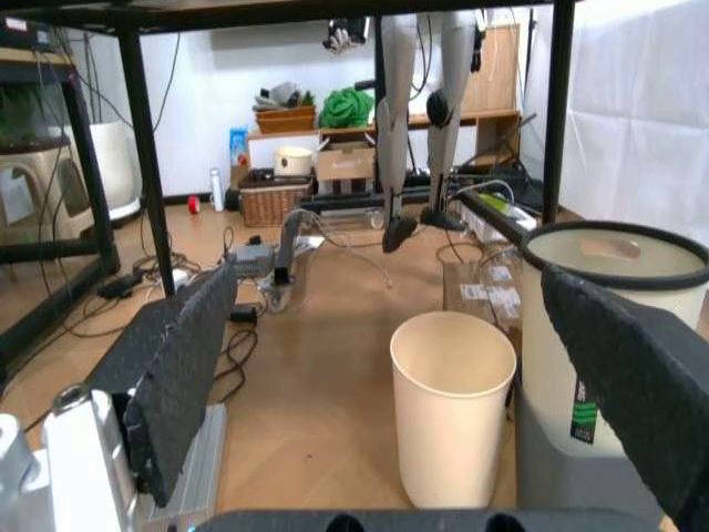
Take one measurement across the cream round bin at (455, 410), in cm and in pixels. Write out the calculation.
Real size ≈ 19.0 cm
Endpoints: (394, 410), (504, 410)
Size in pixels = 504 − 394 = 110 px
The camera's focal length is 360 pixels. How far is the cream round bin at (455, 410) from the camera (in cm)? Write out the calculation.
Distance from the camera = focal length × real size ÷ size in pixels = 360 × 19.0 ÷ 110 = 62.2 cm
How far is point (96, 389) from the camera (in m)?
0.066
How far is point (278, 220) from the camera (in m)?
2.126
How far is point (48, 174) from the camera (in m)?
1.817
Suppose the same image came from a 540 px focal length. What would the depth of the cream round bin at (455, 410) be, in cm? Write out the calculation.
Distance from the camera = focal length × real size ÷ size in pixels = 540 × 19.0 ÷ 110 = 93.3 cm
